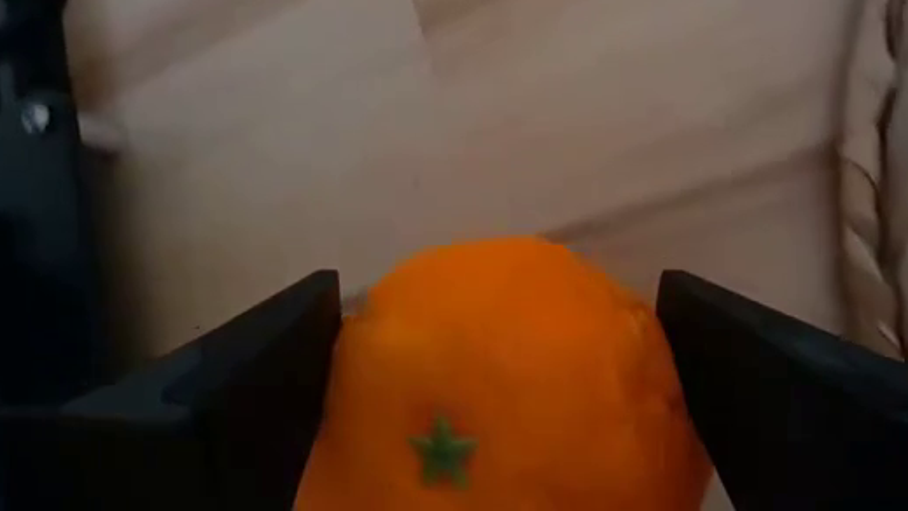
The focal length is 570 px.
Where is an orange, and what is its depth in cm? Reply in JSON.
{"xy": [494, 371], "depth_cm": 8.0}
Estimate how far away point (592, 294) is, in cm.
9.0
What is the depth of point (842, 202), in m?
0.115
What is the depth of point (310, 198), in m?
0.158
